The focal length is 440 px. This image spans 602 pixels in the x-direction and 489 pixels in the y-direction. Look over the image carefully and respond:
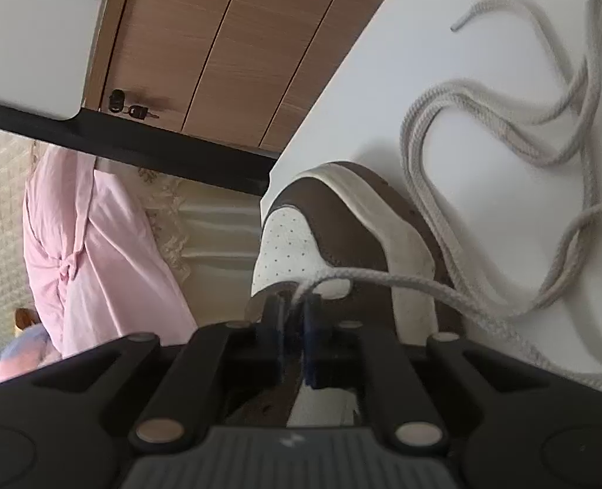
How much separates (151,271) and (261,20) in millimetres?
407

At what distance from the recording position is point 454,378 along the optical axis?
74 mm

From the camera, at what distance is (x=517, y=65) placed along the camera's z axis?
6.54 inches

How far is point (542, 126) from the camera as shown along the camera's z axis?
15.4cm

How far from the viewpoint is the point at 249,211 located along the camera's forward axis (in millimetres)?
814

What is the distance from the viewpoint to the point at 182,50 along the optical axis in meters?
0.592

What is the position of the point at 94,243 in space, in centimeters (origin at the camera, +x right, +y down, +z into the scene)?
(-33.2, 0.4, 65.3)

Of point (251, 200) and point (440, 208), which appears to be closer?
point (440, 208)

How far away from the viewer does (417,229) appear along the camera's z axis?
0.655 feet

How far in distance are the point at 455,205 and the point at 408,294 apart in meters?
0.060

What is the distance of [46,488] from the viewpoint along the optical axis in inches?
1.68

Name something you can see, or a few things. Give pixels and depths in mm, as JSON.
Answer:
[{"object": "worktop", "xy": [505, 53], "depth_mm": 172}]

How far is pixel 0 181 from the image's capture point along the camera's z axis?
3.308ft

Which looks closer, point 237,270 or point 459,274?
point 459,274

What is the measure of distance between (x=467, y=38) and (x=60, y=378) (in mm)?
221

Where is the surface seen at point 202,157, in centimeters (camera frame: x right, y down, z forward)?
(-9.2, -8.0, 39.4)

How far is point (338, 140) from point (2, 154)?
3.445ft

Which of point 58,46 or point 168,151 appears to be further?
point 168,151
